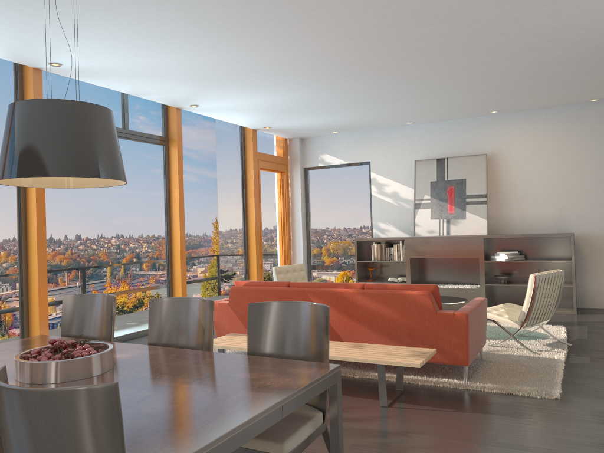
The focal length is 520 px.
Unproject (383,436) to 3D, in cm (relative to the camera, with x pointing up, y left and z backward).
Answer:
(-138, -52, -336)

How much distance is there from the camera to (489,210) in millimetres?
8699

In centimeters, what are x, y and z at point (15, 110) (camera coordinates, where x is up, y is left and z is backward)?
(49, 125, -228)

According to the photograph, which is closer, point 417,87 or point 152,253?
point 417,87

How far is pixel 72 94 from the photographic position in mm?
6163

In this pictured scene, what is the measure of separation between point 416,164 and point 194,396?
7.68m

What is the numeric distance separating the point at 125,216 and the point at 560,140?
661 cm

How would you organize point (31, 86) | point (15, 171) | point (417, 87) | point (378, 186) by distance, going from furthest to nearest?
point (378, 186) → point (417, 87) → point (31, 86) → point (15, 171)

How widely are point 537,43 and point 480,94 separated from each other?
6.44 feet

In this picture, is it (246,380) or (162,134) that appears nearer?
(246,380)

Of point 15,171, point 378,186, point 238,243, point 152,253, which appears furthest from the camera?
point 378,186

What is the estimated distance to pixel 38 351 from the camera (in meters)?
2.52

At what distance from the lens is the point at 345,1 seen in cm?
416

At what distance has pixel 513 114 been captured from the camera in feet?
27.9

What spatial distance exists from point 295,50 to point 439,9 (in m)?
1.50

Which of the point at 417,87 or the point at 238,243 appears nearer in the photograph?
the point at 417,87

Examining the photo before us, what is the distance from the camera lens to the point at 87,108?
2339 mm

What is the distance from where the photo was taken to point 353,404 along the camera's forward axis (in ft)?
13.1

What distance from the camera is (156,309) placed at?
3.09m

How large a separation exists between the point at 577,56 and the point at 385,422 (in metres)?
4.54

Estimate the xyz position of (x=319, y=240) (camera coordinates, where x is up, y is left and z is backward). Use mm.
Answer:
(-361, -353, -10254)

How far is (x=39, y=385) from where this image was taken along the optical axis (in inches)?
88.6

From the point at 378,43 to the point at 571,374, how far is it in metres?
3.52
